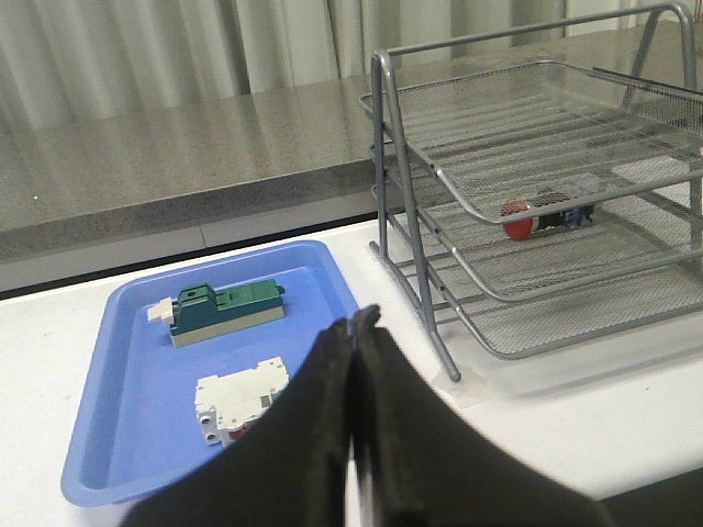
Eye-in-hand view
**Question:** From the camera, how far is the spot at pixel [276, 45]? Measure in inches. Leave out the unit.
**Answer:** 48.2

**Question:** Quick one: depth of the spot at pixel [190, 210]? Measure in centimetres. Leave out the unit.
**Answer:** 72.2

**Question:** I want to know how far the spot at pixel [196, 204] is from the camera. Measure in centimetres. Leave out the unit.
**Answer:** 72.0

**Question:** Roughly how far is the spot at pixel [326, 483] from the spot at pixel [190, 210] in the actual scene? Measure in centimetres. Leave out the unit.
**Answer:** 69.3

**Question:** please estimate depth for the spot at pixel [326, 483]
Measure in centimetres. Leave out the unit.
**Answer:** 6.6

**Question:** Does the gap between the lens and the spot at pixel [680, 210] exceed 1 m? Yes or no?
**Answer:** No

